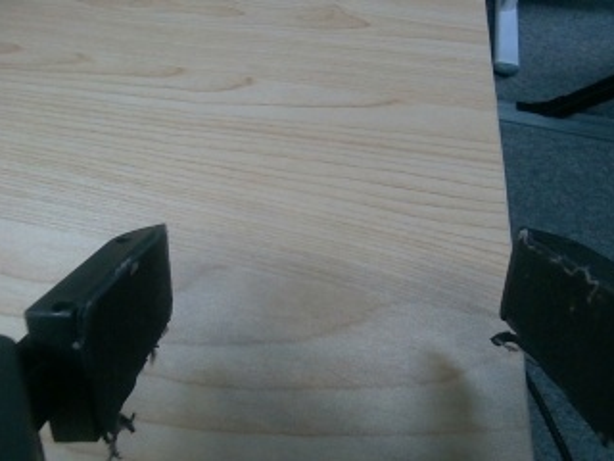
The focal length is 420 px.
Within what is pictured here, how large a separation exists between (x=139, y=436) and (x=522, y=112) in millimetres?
1288

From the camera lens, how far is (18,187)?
0.479 ft

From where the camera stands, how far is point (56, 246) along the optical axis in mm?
132

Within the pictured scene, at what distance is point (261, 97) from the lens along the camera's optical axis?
0.598ft

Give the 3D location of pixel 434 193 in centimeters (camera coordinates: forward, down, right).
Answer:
(15.3, -1.4, 4.6)

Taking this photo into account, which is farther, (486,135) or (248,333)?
(486,135)

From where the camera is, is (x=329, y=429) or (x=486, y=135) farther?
(x=486, y=135)

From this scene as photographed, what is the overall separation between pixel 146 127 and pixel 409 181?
0.11m

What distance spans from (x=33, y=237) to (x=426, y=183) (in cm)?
13.7

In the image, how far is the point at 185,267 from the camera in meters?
0.13

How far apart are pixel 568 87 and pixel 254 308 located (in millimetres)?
1412

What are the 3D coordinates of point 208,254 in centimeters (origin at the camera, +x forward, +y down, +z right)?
(13.3, 0.8, -3.2)

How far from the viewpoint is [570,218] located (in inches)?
37.16

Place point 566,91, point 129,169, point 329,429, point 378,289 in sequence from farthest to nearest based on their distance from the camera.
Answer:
point 566,91, point 129,169, point 378,289, point 329,429

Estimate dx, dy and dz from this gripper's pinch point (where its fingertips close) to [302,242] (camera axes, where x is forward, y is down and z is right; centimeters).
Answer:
(2.5, -0.2, -0.7)

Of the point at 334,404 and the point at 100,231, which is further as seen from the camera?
the point at 100,231

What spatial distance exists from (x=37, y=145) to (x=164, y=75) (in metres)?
0.06

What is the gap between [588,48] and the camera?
1.35 meters

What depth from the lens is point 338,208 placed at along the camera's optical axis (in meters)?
0.15

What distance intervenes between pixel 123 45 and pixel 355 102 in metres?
0.12

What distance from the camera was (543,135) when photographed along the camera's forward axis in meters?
1.10

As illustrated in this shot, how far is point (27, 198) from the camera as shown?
14.3 cm

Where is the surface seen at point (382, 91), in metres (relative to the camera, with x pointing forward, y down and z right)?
(0.188, -0.063, 0.034)

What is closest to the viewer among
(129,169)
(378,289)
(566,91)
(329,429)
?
(329,429)

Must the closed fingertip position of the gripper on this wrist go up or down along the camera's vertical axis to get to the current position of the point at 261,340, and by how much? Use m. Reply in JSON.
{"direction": "down", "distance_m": 0.025}

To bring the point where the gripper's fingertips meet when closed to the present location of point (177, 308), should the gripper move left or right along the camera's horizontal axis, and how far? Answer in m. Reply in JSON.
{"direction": "left", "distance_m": 0.044}

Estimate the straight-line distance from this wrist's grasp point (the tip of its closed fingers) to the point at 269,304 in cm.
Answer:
2.5
